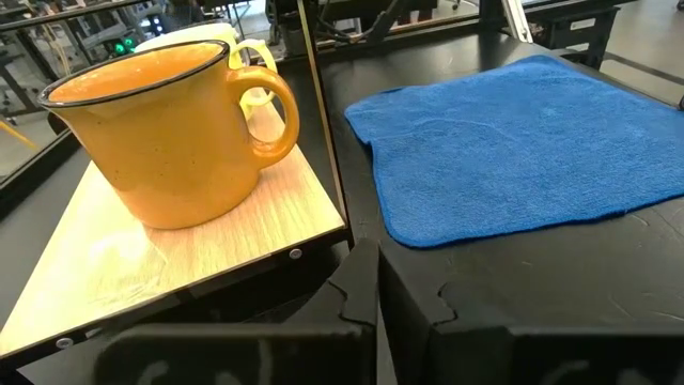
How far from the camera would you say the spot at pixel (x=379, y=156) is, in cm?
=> 33.4 centimetres
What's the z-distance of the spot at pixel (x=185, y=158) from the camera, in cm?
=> 20.1 centimetres
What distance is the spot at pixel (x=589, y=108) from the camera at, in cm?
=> 34.2 centimetres
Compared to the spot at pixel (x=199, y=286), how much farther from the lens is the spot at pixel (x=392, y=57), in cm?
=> 39.2 centimetres
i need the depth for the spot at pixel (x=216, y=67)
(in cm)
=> 19.7 centimetres
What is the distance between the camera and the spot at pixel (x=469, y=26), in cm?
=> 62.3 centimetres
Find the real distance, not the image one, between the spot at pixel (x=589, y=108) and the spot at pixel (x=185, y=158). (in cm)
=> 37.1 centimetres
